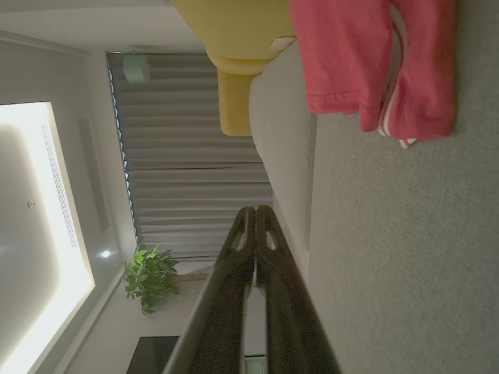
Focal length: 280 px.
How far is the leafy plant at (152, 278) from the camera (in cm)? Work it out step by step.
Actual span ~ 62.4 cm
Edges: (135, 256), (165, 295)
Span in the image = sqrt((165 - 135)**2 + (295 - 256)**2) = 49 px
Distance from the camera = focal length * actual span / span in the image = 280 * 62.4 / 49 = 356.6 cm
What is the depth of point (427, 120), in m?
0.151
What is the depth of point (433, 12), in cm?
13.6
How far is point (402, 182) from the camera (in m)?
0.189
